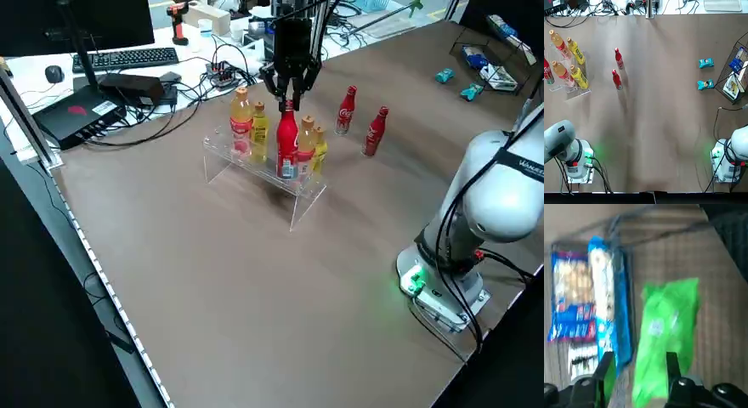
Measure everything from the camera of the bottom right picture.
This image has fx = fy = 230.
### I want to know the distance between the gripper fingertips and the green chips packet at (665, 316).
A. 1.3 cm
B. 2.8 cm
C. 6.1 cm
C

